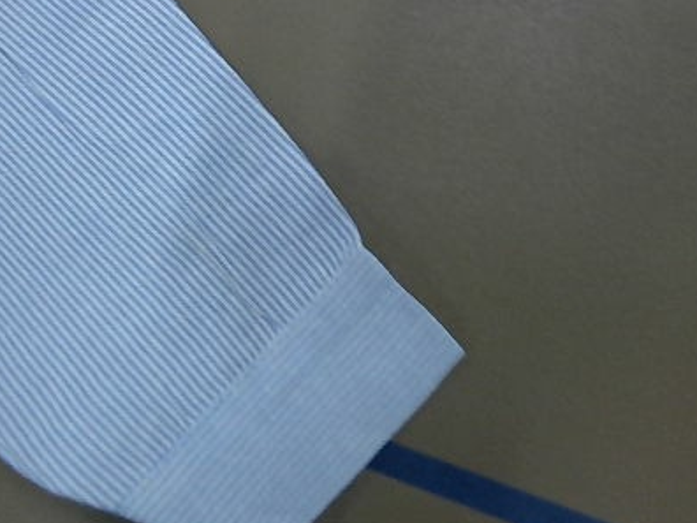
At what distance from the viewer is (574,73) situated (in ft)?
0.818

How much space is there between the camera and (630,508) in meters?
0.242

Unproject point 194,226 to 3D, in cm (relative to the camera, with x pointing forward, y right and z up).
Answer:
(24.8, -4.7, 1.1)

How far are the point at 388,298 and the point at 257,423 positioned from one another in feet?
0.175

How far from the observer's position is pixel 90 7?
0.256m

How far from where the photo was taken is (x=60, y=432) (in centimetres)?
24.6

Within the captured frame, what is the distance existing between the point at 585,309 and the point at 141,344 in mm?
133

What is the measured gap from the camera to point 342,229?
0.245 m

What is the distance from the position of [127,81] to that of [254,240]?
0.066 metres

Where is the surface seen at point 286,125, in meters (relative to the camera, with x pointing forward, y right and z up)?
(0.252, -0.020, 0.042)

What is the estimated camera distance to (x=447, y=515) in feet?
0.802

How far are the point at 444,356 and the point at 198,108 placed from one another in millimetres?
107

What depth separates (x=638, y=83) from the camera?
0.814 feet

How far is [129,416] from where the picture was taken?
0.805 ft

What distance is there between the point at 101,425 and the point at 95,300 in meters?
0.037

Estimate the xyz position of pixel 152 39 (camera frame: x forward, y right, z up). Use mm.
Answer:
(253, -63, 71)

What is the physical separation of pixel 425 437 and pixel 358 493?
0.026 metres

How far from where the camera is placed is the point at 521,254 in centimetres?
24.7
